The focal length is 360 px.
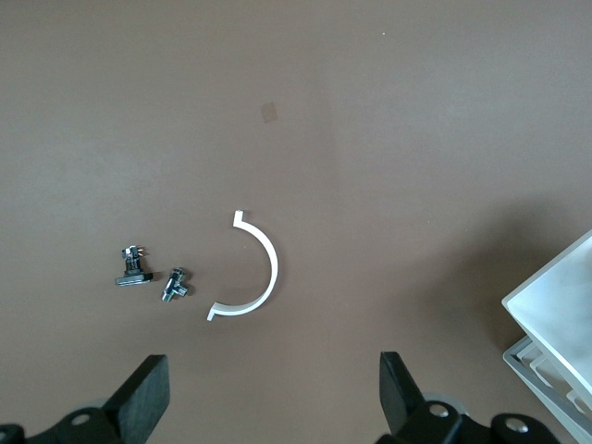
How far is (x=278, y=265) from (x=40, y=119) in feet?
1.527

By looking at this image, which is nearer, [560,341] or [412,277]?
[560,341]

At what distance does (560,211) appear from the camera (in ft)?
1.865

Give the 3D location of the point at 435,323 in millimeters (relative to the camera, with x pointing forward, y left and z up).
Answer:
(604, -231, -165)

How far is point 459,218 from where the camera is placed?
57.9cm

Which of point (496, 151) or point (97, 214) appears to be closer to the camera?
point (496, 151)

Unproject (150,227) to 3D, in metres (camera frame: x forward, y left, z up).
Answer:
(0.606, 0.252, -0.002)

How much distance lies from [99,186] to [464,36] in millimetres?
632

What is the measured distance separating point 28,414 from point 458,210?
2.807ft

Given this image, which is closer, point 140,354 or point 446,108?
point 446,108

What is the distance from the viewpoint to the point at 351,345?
0.616 meters

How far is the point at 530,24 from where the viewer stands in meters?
0.534

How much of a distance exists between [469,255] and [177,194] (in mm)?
493

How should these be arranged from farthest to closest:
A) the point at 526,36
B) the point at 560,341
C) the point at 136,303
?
the point at 136,303
the point at 526,36
the point at 560,341

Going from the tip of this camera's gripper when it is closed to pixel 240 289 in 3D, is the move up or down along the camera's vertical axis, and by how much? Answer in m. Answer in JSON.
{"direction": "down", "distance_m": 0.047}

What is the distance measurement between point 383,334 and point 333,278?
130mm

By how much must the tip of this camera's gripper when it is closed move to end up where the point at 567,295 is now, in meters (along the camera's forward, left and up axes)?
(0.204, -0.289, -0.010)

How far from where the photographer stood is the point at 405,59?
1.804 feet

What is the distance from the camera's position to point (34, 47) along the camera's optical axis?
1.885ft

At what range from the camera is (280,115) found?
22.45 inches

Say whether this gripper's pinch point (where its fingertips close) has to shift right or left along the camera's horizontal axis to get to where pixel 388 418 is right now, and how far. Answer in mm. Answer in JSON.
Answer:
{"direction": "right", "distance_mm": 45}

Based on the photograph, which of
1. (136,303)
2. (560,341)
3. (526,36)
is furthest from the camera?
(136,303)

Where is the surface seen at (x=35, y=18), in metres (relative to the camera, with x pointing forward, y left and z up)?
(0.568, 0.419, 0.330)

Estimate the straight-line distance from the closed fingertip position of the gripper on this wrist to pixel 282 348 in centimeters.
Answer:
48.3

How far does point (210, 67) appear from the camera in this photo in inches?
22.26

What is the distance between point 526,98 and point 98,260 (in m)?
0.749

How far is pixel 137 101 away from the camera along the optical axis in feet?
1.897
